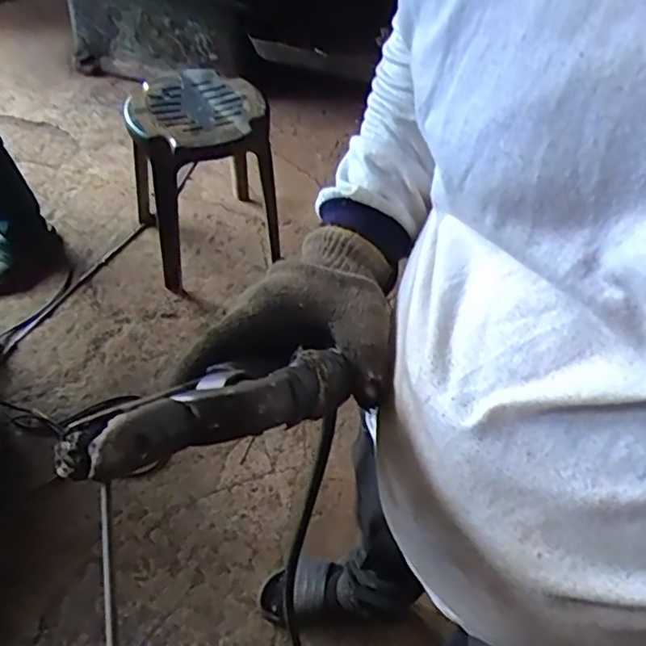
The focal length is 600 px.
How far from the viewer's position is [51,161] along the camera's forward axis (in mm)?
1893

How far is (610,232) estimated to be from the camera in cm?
21.6

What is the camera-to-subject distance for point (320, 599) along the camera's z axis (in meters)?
1.091

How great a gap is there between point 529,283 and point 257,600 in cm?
102.3

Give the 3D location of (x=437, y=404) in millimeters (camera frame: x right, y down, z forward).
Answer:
(54, 38, 283)

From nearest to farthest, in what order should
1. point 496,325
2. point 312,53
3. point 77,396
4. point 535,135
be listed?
point 535,135
point 496,325
point 77,396
point 312,53

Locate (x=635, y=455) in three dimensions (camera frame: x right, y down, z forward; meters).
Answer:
(0.121, 0.051, 0.234)

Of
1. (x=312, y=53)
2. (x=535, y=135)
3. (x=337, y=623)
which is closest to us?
(x=535, y=135)

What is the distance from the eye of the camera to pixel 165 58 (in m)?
2.319

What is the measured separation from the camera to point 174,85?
4.901ft

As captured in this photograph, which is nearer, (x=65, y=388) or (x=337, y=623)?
(x=337, y=623)

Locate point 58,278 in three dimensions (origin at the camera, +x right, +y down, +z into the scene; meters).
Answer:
(-0.687, -0.114, 1.570)

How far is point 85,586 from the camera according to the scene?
44.39 inches

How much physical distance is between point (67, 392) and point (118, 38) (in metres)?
1.723

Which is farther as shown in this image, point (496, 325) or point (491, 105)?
point (496, 325)

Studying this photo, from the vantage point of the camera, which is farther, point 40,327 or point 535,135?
point 40,327

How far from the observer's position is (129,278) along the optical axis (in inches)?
62.17

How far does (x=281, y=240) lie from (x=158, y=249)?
0.338 m

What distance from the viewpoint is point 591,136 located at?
20.0 cm

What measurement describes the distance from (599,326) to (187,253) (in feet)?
4.941

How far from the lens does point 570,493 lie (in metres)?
0.246

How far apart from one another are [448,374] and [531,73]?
136 mm

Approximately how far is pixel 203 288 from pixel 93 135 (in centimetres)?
85.2
